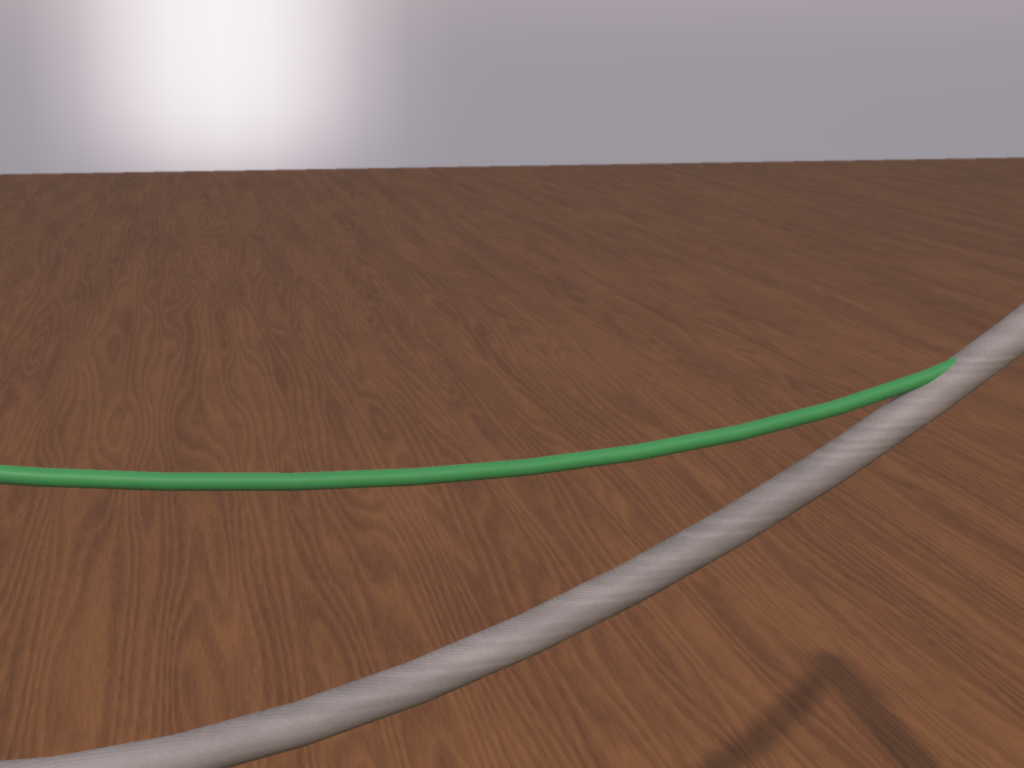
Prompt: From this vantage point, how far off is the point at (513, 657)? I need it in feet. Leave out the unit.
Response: 1.3

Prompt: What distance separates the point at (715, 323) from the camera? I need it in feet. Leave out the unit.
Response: 6.7

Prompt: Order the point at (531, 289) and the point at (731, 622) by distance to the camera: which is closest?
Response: point at (731, 622)

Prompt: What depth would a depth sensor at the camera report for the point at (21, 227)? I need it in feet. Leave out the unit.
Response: 10.1

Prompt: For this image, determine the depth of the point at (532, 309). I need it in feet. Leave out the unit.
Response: 7.1

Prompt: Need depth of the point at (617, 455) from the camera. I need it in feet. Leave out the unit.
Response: 1.3

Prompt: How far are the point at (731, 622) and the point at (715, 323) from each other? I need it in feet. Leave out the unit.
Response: 3.5

